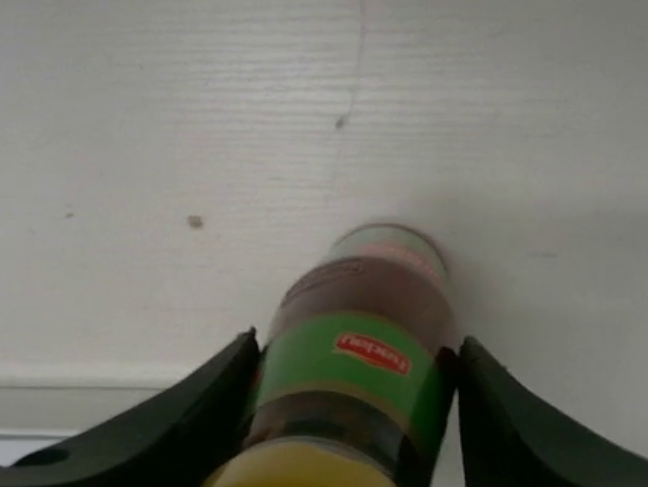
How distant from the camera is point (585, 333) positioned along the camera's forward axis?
238 mm

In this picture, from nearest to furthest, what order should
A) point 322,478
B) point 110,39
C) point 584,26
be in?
point 322,478
point 584,26
point 110,39

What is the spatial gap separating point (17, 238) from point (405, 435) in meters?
0.23

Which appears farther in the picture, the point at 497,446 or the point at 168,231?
the point at 168,231

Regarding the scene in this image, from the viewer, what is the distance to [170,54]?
0.822 feet

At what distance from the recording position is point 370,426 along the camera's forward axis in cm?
10.0

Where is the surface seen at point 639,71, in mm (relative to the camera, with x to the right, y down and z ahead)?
(119, -65, 221)

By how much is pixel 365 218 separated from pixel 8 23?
0.536ft

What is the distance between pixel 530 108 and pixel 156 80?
0.488ft

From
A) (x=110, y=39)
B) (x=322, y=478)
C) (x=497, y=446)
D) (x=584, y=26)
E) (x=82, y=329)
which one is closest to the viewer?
(x=322, y=478)

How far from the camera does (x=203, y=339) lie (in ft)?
0.88

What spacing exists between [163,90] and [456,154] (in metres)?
0.12

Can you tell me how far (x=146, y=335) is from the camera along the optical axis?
0.889 ft

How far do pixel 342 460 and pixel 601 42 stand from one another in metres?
0.20

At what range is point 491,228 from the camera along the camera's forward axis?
0.24 metres

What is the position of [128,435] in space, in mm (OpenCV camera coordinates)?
(-29, 28, 90)

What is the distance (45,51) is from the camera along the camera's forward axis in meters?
0.26

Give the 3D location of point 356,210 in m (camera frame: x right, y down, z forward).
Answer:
(0.013, -0.013, 0.247)

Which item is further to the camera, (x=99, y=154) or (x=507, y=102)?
(x=99, y=154)

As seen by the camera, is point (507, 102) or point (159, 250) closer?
point (507, 102)

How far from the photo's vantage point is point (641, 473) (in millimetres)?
64

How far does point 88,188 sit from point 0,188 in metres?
0.04

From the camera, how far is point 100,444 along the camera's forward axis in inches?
3.32
